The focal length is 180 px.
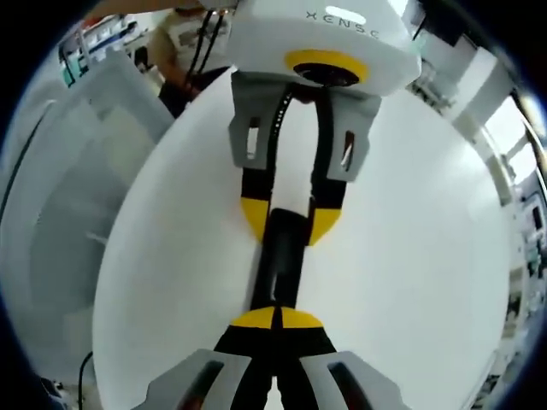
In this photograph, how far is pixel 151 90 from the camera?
162 millimetres

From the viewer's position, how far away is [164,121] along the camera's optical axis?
21.0 cm

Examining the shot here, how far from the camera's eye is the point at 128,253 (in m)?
0.149

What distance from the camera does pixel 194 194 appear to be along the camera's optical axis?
0.584ft

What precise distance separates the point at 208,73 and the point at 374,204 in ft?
2.943

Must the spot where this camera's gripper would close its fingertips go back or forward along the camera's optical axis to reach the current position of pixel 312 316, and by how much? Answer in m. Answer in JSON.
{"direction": "back", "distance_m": 0.037}

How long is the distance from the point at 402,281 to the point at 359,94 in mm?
200

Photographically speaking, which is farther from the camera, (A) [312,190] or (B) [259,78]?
(A) [312,190]

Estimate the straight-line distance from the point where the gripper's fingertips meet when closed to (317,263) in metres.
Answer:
0.051

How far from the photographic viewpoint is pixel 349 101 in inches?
3.30

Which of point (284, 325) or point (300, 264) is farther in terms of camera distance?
point (300, 264)

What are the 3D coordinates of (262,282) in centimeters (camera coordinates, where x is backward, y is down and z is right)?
(-14.6, 5.3, -1.0)

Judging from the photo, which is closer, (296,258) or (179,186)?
(296,258)

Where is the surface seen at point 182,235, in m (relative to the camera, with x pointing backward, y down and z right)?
(-0.163, 0.016, -0.091)

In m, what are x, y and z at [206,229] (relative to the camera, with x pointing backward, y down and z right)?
(-0.167, 0.010, -0.066)

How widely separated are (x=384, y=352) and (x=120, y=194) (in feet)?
1.294

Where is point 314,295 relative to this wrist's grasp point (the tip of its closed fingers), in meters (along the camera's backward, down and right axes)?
(-0.029, 0.016, 0.026)

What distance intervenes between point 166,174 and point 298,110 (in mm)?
208

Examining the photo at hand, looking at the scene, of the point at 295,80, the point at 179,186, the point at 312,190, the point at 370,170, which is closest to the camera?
the point at 295,80

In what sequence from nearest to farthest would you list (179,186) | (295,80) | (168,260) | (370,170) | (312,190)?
(295,80) → (312,190) → (168,260) → (179,186) → (370,170)

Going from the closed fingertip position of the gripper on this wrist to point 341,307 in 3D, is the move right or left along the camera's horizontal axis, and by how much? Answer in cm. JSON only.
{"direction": "right", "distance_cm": 5.4}

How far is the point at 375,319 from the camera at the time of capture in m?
0.151

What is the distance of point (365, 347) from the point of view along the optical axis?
0.458 feet

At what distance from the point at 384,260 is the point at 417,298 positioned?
81 millimetres

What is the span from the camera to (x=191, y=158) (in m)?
0.193

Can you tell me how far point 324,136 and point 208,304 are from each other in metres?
0.167

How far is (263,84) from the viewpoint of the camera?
0.269ft
